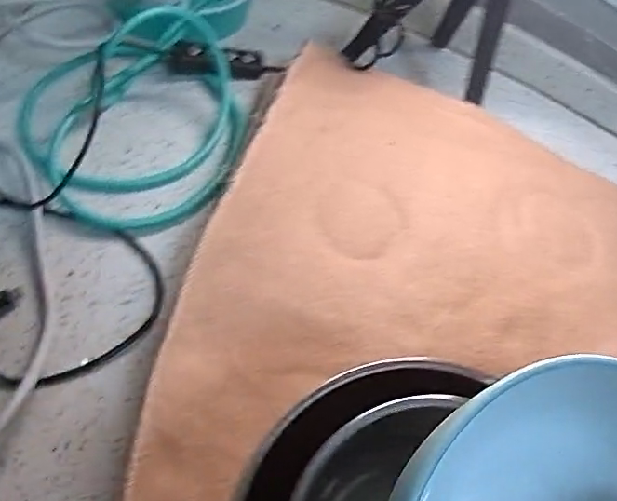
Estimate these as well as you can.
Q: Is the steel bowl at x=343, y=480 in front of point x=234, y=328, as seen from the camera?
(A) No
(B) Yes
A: (B) Yes
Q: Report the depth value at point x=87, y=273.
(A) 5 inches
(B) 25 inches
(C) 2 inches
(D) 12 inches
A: (D) 12 inches
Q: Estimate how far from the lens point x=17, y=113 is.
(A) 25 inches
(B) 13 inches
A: (B) 13 inches
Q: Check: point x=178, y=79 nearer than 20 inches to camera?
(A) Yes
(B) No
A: (A) Yes
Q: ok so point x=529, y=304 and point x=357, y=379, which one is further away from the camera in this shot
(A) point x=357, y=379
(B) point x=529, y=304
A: (B) point x=529, y=304
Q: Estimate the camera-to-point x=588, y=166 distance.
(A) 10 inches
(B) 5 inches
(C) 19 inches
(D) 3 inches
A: (C) 19 inches
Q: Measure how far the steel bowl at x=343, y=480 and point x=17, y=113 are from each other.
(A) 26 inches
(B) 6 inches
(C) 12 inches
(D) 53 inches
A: (C) 12 inches
